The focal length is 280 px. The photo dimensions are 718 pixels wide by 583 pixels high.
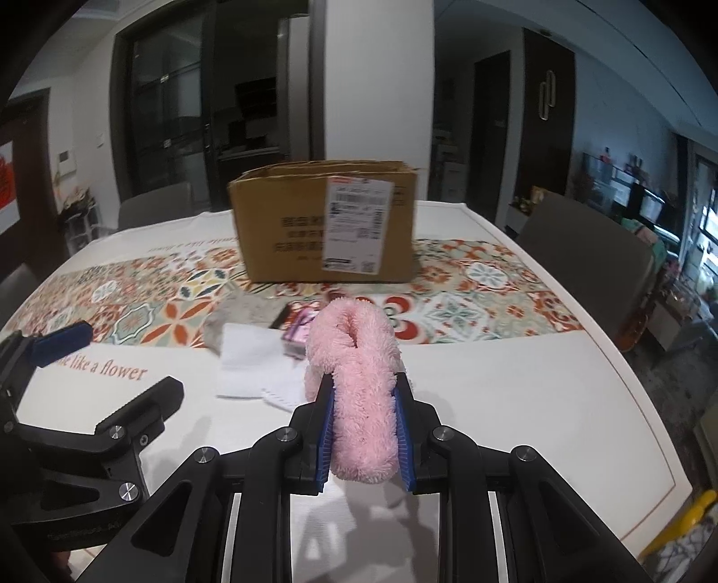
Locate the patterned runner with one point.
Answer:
[471,287]

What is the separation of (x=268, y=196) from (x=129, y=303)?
0.306 meters

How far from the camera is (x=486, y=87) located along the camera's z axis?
2.191m

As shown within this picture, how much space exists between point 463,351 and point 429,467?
22.6 centimetres

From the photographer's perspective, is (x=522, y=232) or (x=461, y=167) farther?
(x=461, y=167)

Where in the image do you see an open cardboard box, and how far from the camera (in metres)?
(326,224), 0.323 metres

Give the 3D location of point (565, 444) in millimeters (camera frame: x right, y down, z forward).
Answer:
(180, 120, 175)

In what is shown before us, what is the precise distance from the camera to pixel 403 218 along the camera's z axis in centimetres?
31.9

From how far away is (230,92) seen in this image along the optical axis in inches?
96.69

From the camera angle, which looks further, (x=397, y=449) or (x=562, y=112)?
(x=562, y=112)

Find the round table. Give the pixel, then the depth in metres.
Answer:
[539,404], 0.214 metres

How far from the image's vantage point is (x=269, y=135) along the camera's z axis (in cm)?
296.9

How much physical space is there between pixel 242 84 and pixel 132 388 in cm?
392.4

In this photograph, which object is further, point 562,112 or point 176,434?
point 562,112

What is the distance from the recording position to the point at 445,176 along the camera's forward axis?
319.6 centimetres

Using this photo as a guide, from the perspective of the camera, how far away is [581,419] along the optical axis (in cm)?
19.1

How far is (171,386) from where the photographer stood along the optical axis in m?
0.095

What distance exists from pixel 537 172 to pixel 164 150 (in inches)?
122.35

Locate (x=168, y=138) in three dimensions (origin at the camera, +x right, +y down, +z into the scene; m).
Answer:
(-1.284, -1.124, 1.221)

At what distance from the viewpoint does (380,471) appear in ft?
0.265
